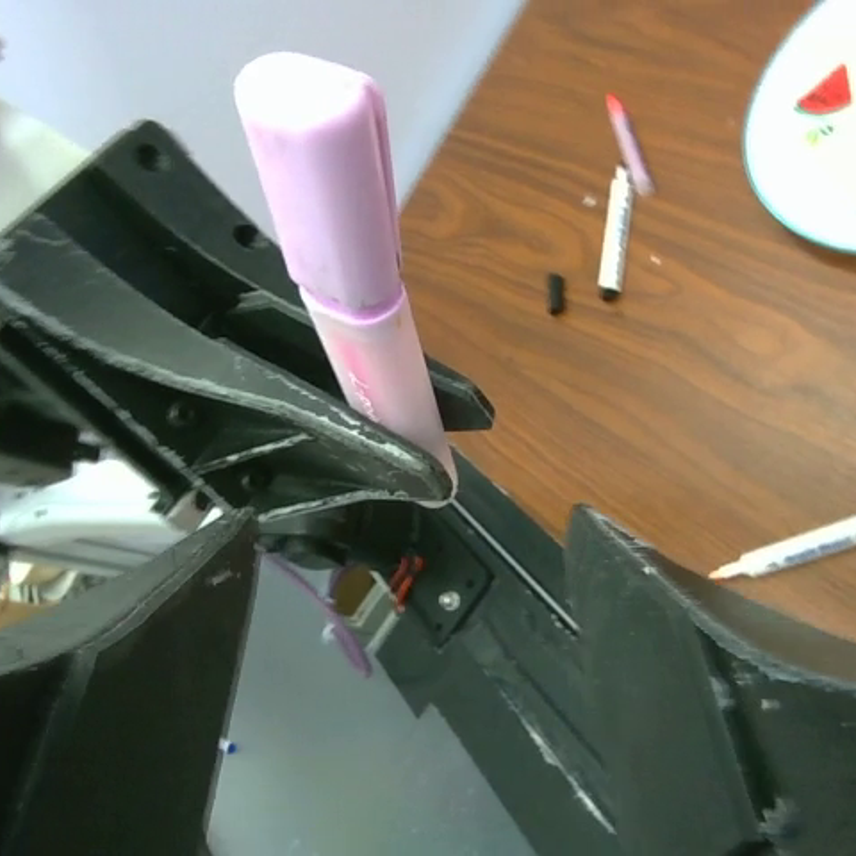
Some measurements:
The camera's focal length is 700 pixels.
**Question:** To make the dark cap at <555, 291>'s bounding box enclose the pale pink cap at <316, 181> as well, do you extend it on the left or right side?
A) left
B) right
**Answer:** A) left

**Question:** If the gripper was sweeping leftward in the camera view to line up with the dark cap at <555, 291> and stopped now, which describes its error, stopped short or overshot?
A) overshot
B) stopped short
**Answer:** A) overshot

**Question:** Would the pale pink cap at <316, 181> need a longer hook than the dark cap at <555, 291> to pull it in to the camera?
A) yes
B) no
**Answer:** B) no

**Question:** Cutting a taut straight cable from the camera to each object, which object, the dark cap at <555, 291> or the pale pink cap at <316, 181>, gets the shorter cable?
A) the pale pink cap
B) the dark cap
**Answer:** A) the pale pink cap

